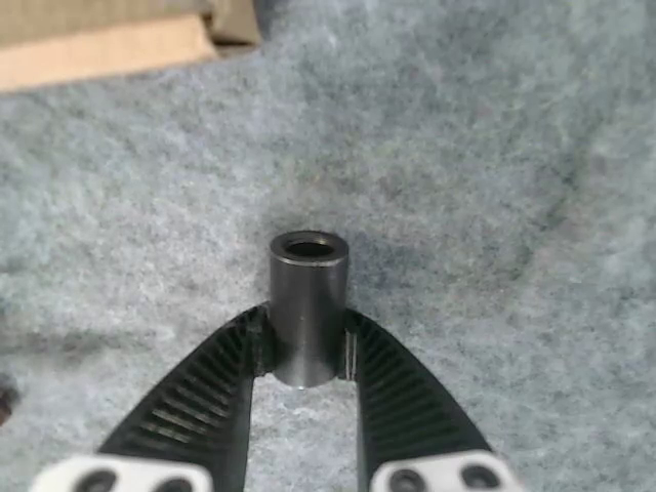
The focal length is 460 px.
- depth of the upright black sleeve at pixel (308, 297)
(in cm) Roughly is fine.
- 10 centimetres
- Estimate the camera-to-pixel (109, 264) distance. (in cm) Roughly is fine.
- 12 centimetres
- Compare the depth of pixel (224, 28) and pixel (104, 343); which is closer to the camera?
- pixel (224, 28)
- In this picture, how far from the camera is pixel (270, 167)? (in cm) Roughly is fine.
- 11 centimetres
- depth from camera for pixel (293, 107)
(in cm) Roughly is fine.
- 11 centimetres
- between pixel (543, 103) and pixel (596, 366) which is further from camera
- pixel (596, 366)
